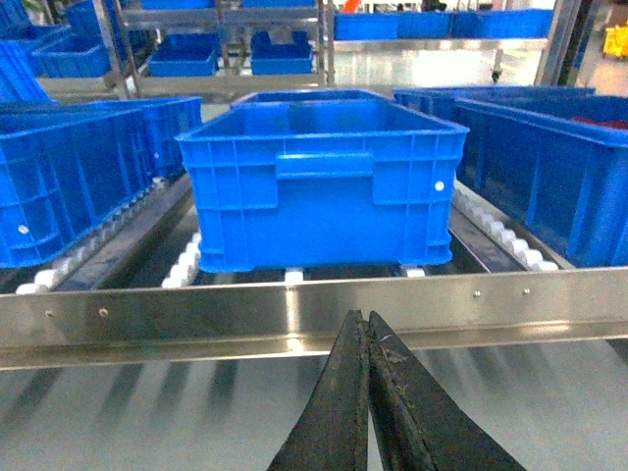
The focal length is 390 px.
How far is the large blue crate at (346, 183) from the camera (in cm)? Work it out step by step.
Real span ≈ 29.0 cm
Edge pixels: (193, 189), (453, 179)
Apparent span = sqrt((453 - 193)^2 + (189 - 179)^2) = 260 px
Depth = focal length * real span / apparent span = 390 * 29.0 / 260 = 43.5 cm
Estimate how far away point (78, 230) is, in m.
0.58
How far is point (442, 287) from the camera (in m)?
0.42
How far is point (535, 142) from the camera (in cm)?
54.6
